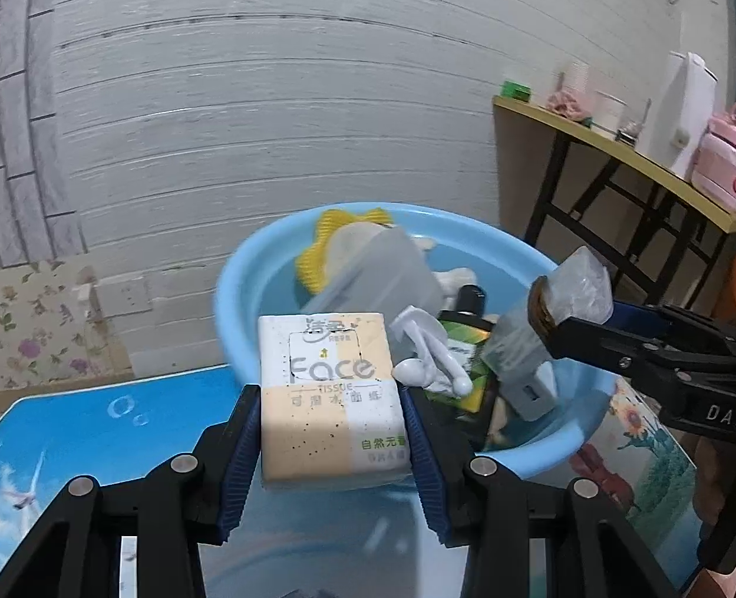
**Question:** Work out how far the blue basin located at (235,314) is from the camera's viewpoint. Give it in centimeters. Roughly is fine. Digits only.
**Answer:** 18

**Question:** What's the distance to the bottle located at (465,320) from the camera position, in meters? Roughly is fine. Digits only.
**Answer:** 0.23

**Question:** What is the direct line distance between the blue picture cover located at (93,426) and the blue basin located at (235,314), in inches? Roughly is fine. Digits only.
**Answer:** 6

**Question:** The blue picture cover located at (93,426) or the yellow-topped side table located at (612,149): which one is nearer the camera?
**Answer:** blue picture cover

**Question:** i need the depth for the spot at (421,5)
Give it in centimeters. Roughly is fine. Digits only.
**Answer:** 52

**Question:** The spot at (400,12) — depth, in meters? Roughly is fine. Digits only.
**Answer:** 0.52

